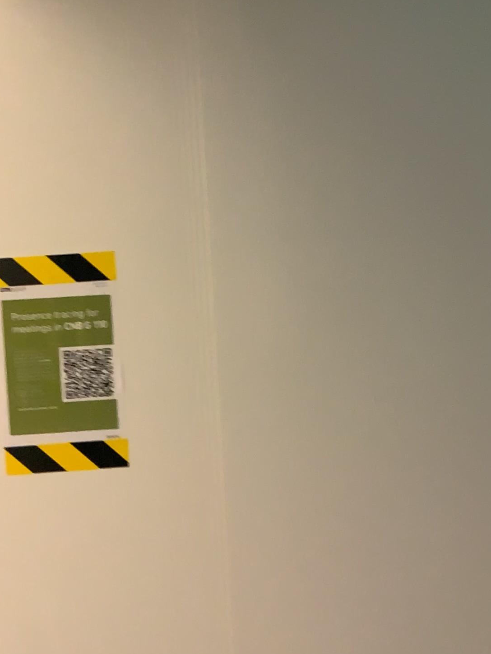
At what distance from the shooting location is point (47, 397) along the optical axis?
4.07ft

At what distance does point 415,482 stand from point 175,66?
0.81m

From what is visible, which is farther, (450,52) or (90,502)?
(90,502)

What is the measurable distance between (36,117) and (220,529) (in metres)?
0.77

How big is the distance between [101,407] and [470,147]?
0.76 metres

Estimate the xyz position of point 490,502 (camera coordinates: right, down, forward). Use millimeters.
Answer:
(417, 299, 1234)

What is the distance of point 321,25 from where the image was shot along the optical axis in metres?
1.18

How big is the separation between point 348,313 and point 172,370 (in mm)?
315

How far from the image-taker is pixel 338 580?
1250mm

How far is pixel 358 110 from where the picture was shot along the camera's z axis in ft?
3.90

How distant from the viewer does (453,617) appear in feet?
4.10

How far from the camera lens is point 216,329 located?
123cm

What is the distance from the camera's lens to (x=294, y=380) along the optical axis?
123 cm

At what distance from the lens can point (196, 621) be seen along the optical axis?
1.26 metres

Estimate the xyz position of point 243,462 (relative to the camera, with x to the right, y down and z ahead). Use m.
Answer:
(0.00, 0.23, 1.24)

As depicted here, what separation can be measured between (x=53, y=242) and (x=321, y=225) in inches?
17.8

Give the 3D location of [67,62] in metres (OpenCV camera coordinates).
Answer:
(-0.30, -0.44, 1.19)

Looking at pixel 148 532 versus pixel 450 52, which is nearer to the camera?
pixel 450 52

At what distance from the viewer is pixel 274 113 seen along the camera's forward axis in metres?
1.19

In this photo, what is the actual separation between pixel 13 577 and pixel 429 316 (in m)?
0.84
